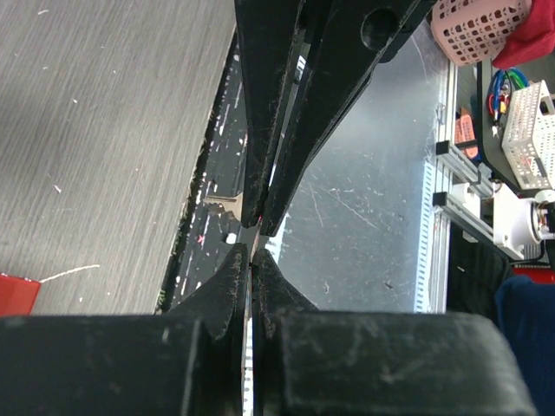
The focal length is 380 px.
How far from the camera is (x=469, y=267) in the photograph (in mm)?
1047

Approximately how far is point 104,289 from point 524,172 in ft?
4.108

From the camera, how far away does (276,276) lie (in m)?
0.107

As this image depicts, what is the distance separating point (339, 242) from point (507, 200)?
610 mm

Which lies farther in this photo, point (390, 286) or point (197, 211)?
point (390, 286)

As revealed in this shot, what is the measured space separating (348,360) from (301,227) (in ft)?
1.498

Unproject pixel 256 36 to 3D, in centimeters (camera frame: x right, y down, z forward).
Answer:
(-0.6, -4.4, 9.6)

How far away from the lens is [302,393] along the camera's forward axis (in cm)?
3.1

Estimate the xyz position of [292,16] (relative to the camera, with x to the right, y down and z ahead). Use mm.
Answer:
(4, -47, 92)

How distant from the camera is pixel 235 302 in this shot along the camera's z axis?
0.285 feet

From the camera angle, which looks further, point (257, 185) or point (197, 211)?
point (197, 211)

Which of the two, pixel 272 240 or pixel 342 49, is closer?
pixel 342 49

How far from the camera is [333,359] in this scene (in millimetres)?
32

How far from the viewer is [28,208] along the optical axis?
279mm

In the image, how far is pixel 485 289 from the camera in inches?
42.68

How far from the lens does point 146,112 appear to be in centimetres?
35.8

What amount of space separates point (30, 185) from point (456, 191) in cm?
78.8
